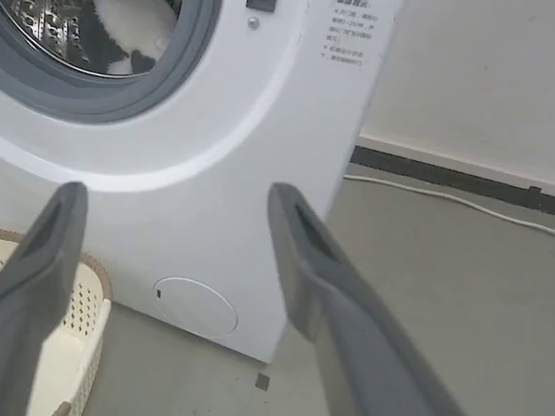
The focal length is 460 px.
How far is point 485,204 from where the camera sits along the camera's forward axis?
3.389 feet

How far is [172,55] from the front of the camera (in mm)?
424

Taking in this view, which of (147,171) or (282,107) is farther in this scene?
(147,171)

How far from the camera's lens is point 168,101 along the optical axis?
1.493ft

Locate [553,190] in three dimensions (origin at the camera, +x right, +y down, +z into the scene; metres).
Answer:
(0.521, -0.035, 1.009)

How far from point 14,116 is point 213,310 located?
354 millimetres

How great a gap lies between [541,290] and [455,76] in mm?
402

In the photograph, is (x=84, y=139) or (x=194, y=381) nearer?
(x=84, y=139)

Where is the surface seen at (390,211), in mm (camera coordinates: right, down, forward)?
(218, 6, 975)

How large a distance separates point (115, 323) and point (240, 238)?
29.4 cm

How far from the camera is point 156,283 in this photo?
59.5cm

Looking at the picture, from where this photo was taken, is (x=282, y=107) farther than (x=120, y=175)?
No

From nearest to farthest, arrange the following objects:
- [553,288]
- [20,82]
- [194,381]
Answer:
[20,82] → [194,381] → [553,288]

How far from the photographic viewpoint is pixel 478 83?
3.027 feet

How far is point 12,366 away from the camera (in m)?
0.07

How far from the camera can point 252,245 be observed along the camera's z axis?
1.692 feet

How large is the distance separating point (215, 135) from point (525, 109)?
695mm

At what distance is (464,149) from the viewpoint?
1002 millimetres

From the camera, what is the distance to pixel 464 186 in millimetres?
1047

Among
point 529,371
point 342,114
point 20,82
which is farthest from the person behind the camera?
point 529,371

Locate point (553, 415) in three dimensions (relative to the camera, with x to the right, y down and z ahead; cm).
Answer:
(37.4, 28.6, 71.5)

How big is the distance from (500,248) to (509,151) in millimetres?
188

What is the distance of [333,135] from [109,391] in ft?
1.49
